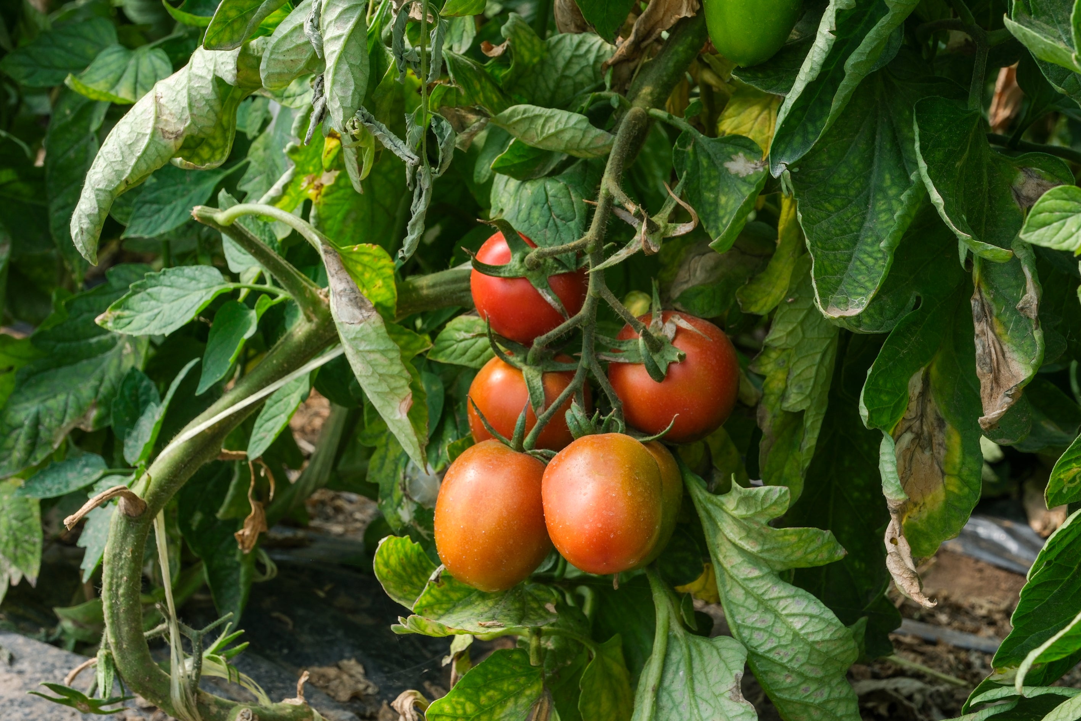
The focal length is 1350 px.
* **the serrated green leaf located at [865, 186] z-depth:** 56.0 cm.
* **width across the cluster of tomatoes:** 13.7 cm.
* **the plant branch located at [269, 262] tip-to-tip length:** 7.9 cm.
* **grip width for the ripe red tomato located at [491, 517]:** 4.4 cm.
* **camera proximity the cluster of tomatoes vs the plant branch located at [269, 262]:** The cluster of tomatoes.
